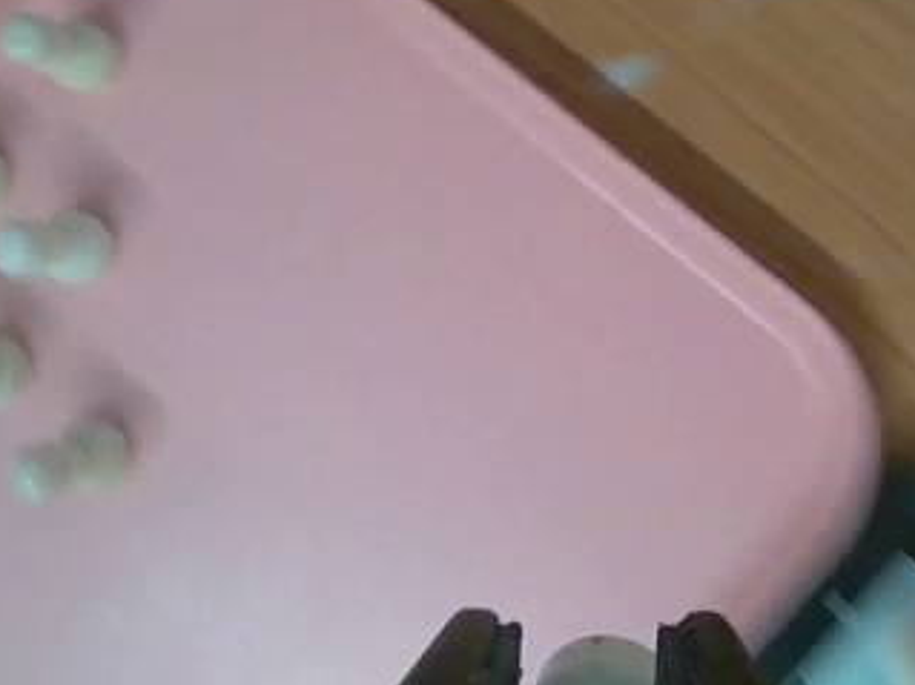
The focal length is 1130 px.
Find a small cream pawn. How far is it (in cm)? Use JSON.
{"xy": [87, 462], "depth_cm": 24.7}
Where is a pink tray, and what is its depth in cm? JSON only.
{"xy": [425, 365], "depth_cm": 24.6}
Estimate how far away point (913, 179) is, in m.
0.232
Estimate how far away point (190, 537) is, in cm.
25.6
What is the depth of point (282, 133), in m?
0.251
